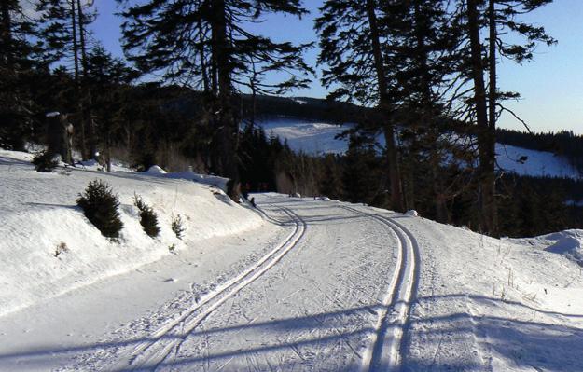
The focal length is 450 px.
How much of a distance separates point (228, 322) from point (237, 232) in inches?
270

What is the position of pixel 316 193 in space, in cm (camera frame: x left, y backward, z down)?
(-213, -3788, 63)

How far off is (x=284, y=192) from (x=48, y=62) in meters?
24.8

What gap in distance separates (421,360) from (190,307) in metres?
2.91

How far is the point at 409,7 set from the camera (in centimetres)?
1880

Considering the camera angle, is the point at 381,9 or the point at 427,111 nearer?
the point at 427,111

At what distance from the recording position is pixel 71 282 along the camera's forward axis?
6207 millimetres

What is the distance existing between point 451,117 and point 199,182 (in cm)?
836

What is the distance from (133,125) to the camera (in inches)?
1150

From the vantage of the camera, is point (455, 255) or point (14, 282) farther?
point (455, 255)

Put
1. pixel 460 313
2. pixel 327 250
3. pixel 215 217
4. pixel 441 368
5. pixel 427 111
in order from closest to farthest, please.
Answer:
pixel 441 368
pixel 460 313
pixel 327 250
pixel 215 217
pixel 427 111

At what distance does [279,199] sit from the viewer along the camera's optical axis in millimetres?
26766

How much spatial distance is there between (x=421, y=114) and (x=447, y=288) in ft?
30.9

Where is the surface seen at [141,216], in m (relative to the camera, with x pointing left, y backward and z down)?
(3.02, -8.98, 0.62)

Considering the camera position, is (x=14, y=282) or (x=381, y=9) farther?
(x=381, y=9)

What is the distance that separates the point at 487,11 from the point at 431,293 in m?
11.3

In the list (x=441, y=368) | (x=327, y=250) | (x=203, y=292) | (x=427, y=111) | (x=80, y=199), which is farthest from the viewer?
(x=427, y=111)

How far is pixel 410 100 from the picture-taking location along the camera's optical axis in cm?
1686

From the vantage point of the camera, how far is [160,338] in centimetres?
459

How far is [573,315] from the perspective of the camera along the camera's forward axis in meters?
6.56

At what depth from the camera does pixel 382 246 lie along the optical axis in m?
9.87

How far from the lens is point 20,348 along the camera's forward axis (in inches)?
171

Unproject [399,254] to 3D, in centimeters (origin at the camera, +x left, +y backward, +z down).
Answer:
(-214, -885, 137)
